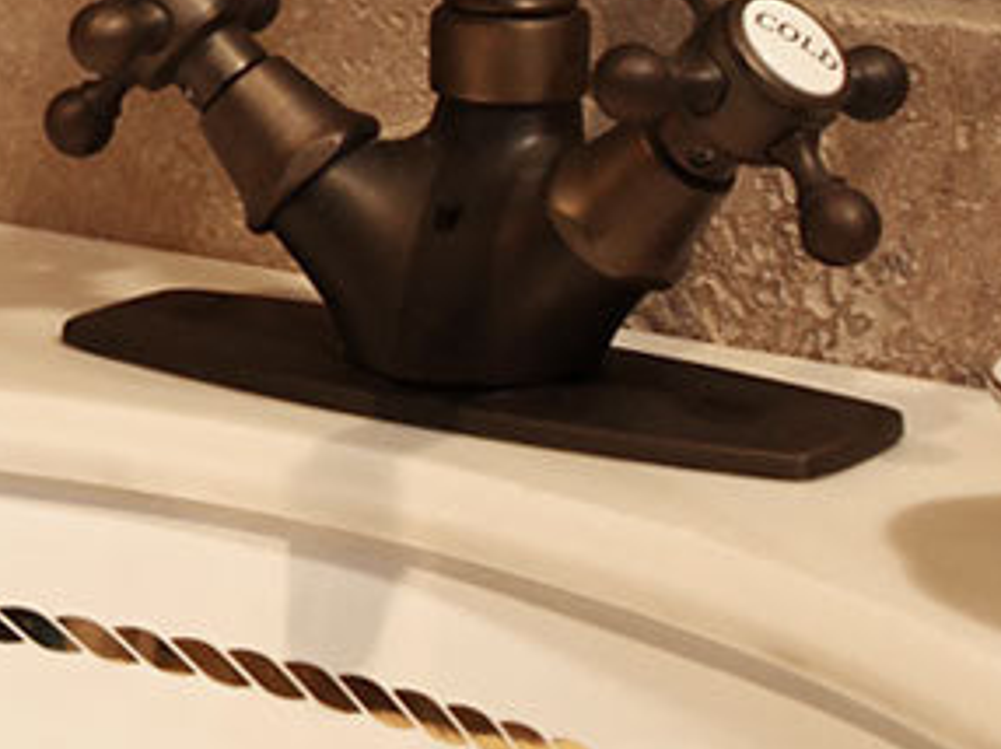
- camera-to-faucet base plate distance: 1038 mm
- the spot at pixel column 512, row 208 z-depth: 1044 mm
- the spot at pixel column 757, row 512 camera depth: 1004 mm
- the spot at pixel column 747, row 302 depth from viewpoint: 1097 mm
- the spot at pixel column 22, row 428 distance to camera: 1050 mm
